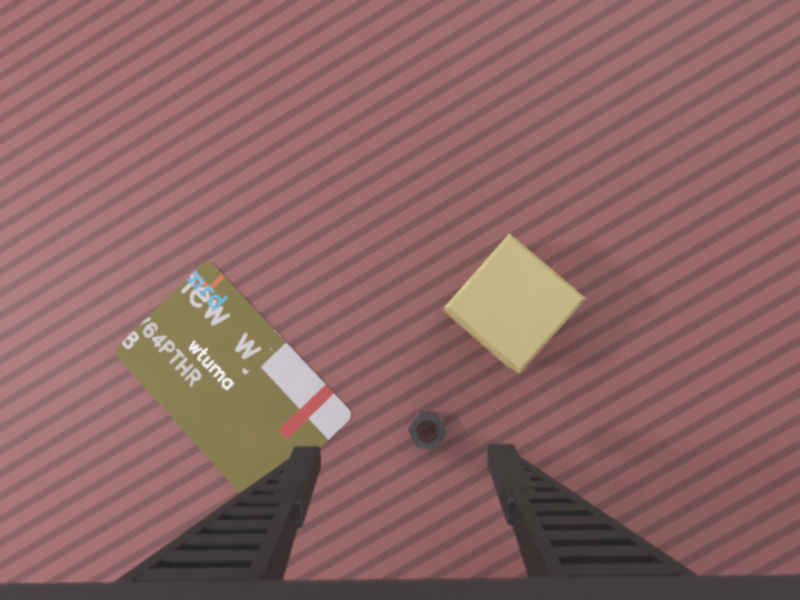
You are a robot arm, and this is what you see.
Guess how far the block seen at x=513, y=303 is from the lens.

about 16.6 centimeters

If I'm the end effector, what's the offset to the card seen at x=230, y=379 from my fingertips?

6.9 centimeters to the left; 1.0 centimeters up; 4.4 centimeters forward

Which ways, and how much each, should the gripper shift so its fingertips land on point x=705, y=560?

11.2 centimeters to the right; 5.2 centimeters down; 1.9 centimeters forward

